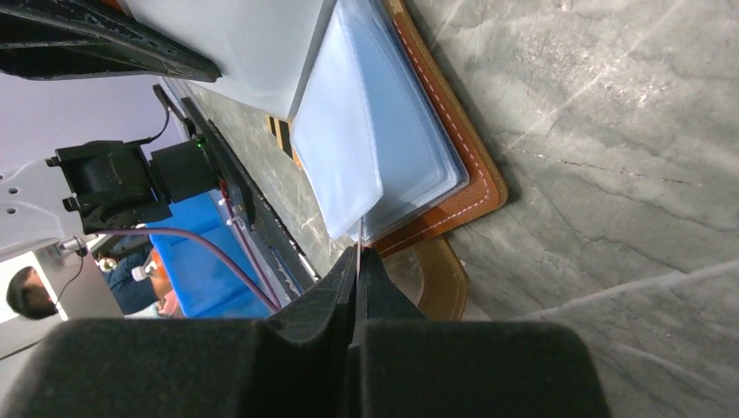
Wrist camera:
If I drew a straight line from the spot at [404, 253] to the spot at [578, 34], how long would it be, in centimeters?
10.9 cm
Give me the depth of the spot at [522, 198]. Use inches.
3.9 in
